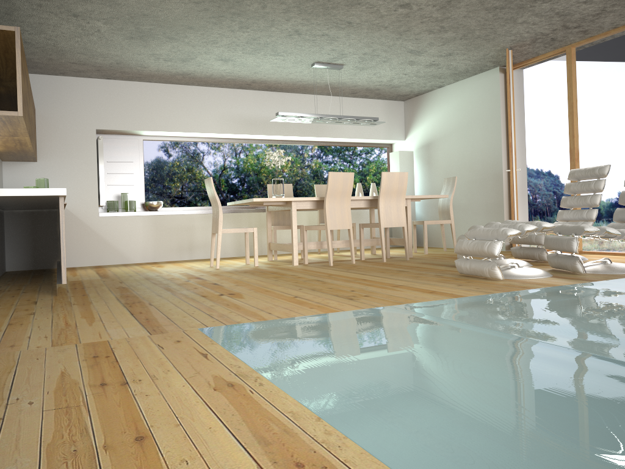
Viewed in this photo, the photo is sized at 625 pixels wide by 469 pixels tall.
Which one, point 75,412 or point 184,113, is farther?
point 184,113

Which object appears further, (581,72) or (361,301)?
(581,72)

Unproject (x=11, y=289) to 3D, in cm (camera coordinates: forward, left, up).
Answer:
(461, 257, -61)

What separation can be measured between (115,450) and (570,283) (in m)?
3.41

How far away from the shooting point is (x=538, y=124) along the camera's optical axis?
2116 cm

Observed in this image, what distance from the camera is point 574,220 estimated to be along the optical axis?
575 cm

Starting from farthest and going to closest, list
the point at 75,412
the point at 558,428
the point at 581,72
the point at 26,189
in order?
the point at 581,72
the point at 26,189
the point at 75,412
the point at 558,428

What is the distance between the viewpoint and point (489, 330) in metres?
2.38

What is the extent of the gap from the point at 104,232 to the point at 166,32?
2934 millimetres

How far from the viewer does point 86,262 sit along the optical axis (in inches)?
276

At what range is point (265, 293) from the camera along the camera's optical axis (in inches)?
151

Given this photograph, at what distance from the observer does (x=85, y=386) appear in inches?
68.9

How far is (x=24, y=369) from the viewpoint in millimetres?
1988

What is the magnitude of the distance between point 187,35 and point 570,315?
4.54 m

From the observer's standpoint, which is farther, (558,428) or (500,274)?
(500,274)

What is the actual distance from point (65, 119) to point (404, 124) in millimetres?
5234

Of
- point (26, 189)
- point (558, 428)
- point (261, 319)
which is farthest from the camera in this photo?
point (26, 189)

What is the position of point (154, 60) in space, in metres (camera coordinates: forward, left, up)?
(6.40, 1.87, 1.86)

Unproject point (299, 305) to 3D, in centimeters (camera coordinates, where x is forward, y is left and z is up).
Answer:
(323, 8, -52)

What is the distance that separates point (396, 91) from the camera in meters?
8.44

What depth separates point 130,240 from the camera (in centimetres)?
724

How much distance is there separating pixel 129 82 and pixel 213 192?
7.98ft

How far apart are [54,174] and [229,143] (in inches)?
99.8
